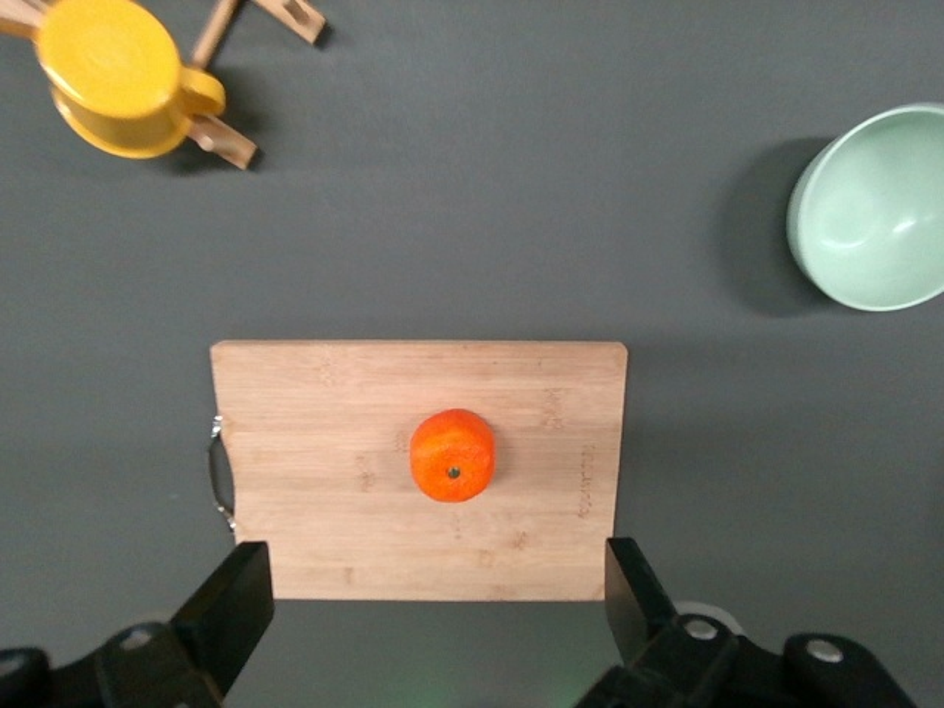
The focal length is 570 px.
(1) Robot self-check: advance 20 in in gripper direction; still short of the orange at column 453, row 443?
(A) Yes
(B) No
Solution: B
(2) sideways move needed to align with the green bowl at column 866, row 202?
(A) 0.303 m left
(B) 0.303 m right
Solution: B
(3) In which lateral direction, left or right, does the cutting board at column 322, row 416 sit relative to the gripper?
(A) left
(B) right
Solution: A
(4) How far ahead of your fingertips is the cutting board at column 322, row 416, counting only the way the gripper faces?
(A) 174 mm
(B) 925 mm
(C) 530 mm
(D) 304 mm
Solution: D
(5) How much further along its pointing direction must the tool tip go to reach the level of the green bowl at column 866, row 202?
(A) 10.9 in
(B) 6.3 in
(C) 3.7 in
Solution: A
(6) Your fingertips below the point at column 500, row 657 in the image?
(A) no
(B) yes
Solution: A
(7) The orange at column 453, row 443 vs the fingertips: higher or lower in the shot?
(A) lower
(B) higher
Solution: B
